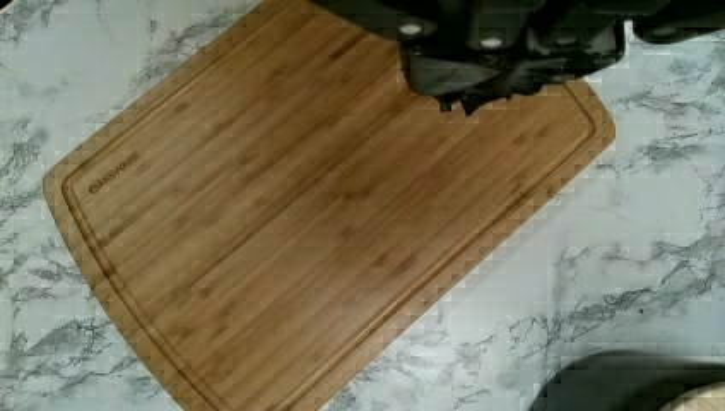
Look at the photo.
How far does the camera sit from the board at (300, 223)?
It's roughly 43.2 cm from the lens.
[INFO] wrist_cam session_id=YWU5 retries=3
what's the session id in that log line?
YWU5
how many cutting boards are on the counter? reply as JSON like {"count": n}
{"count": 1}
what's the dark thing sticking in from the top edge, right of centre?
probably the robot's black gripper
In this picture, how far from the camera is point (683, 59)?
Looks like 46.6 cm.
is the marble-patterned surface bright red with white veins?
no, it's white with grey veins
